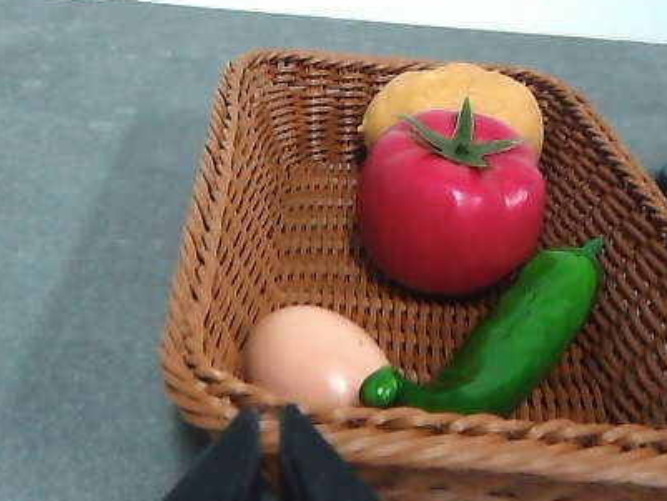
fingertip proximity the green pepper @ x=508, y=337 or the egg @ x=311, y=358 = The egg
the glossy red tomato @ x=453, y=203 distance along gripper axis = 18.1 cm
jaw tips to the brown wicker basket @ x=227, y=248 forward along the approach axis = 15.9 cm
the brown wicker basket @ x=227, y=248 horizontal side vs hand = Left
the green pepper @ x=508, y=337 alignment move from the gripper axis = Right by 8.6 cm and down by 5.7 cm
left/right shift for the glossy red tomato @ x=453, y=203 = Right by 7.1 cm
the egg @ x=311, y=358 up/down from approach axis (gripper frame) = Down by 4.7 cm
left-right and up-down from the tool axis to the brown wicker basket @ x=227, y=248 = Left by 1.7 cm and down by 2.8 cm
